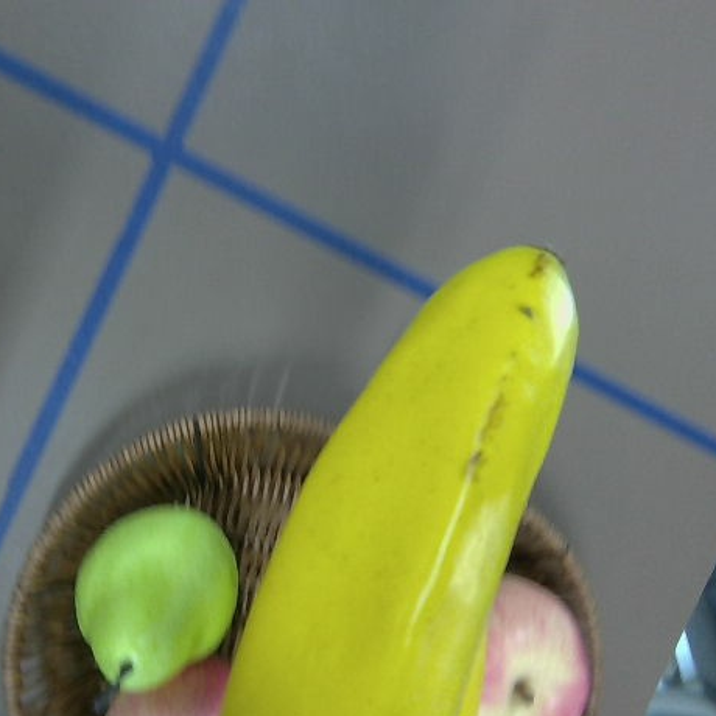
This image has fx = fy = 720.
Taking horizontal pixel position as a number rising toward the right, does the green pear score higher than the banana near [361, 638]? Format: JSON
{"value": "no"}
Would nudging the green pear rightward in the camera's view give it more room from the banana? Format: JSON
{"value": "no"}
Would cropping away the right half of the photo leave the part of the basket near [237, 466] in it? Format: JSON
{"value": "yes"}
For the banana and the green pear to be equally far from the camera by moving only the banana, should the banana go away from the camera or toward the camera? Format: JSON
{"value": "away from the camera"}
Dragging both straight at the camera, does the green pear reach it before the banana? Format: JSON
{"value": "no"}
